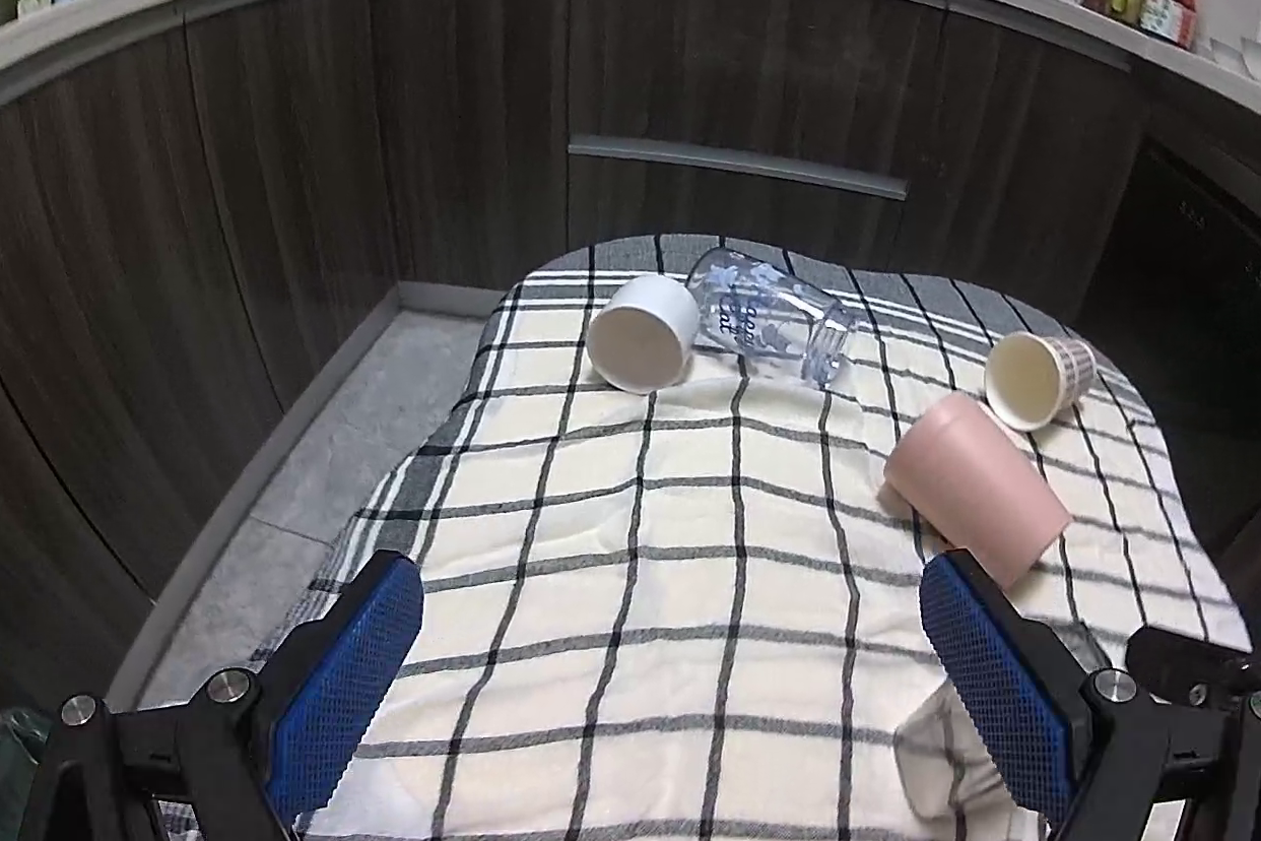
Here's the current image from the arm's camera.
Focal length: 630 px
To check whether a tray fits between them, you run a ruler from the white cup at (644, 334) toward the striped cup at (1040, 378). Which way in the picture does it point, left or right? right
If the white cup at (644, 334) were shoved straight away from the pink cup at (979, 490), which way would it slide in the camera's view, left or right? left
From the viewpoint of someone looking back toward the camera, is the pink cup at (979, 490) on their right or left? left
